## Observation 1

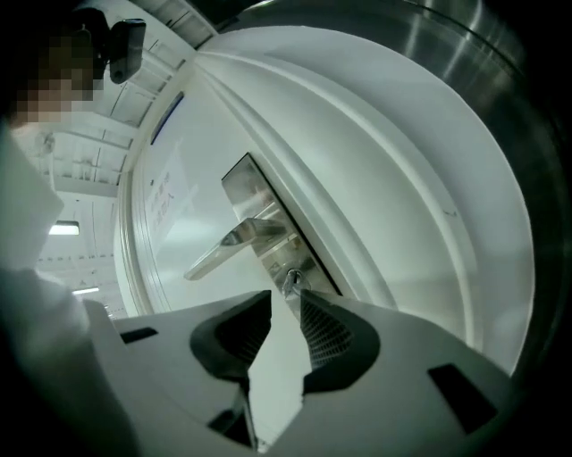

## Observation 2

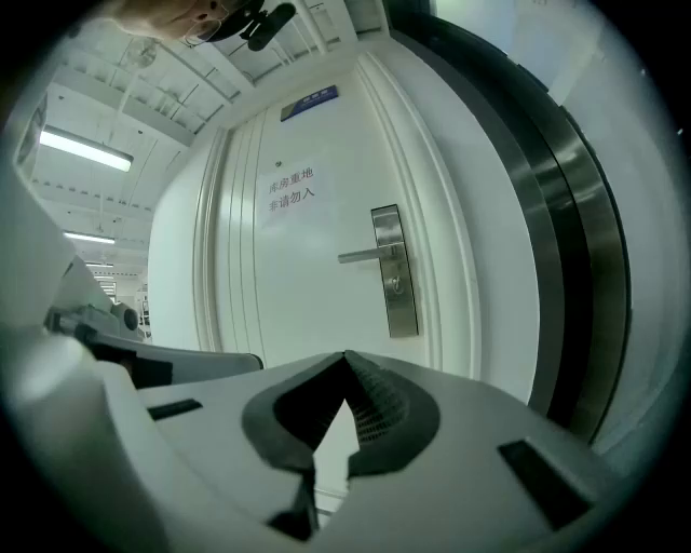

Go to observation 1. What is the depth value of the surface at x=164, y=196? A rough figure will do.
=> 33 cm
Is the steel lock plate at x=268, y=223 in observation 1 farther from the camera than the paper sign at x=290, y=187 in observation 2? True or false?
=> False
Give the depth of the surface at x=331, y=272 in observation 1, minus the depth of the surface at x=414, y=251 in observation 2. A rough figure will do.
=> -22 cm
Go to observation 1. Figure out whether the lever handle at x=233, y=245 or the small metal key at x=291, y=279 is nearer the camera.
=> The lever handle
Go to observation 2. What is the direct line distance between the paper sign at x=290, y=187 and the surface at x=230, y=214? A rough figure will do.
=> 35 cm
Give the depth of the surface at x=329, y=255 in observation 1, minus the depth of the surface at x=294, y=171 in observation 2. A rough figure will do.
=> -38 cm
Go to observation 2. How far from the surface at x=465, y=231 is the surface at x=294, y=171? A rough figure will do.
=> 58 cm
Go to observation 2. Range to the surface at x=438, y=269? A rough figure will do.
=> 33 cm
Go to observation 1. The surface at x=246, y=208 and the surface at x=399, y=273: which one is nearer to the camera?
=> The surface at x=399, y=273
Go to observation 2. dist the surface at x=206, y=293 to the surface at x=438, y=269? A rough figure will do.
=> 88 cm
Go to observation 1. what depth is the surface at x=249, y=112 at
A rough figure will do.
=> 18 cm
